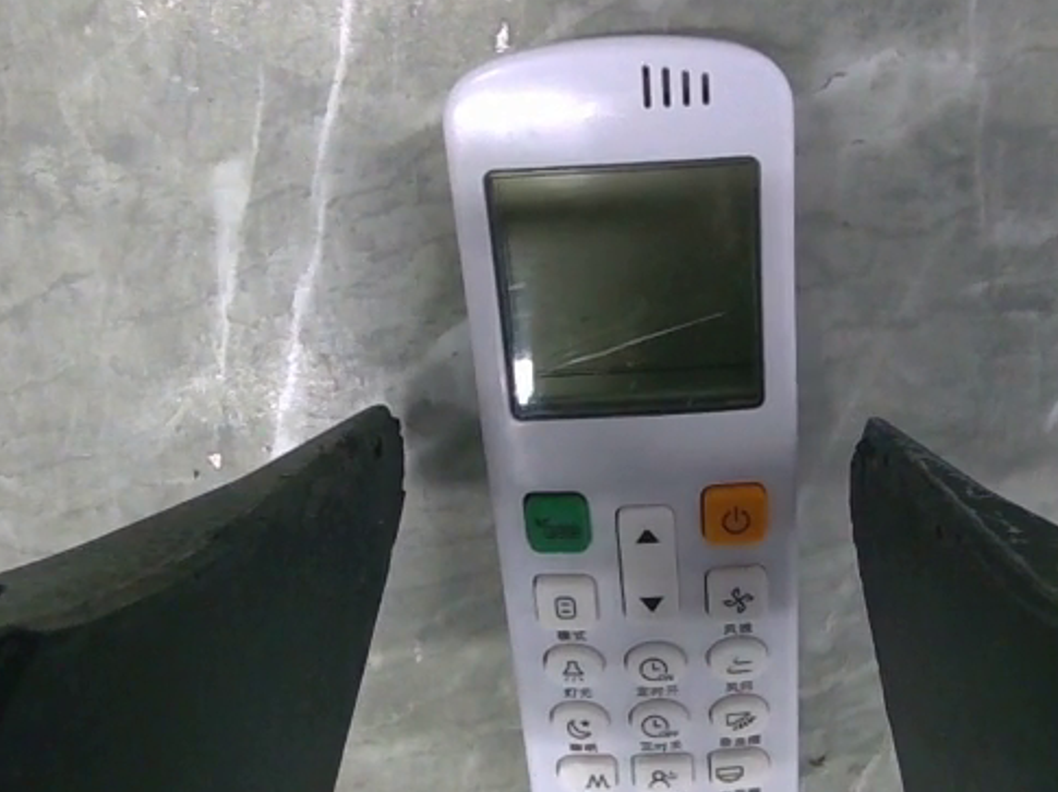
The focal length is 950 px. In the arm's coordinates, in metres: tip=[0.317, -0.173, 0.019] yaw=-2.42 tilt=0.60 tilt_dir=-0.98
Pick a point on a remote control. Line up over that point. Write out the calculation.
Remote control: at (622, 424)
Where the gripper would land: (626, 430)
Error right in the image ≈ -0.001 m
Error up in the image ≈ 0.006 m
Image right, in the arm's axes = (cos(yaw), sin(yaw)) = (cos(-2.42), sin(-2.42)) = (-0.751, -0.661)
Image up, in the arm's axes = (-sin(yaw), cos(yaw)) = (0.661, -0.751)
Move = error right × image right + error up × image up = -0.001 × (-0.751, -0.661) + 0.006 × (0.661, -0.751) = (0.005, -0.004) m
Goal = tip + move = (0.317, -0.173) + (0.005, -0.004) = (0.322, -0.177) m
Distance to move = √(0.005² + (-0.004)²) = 0.006 m
Already lined up (within 0.02 m)? 0.006 < 0.02, so yes
